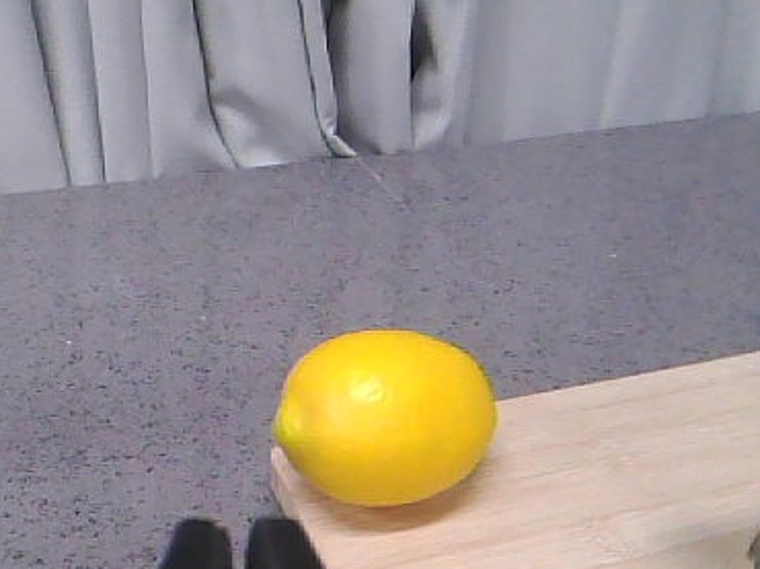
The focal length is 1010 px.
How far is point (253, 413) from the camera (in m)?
0.465
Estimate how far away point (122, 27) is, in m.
0.645
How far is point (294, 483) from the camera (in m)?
0.394
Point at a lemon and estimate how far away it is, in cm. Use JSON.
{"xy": [387, 418], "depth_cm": 34.3}
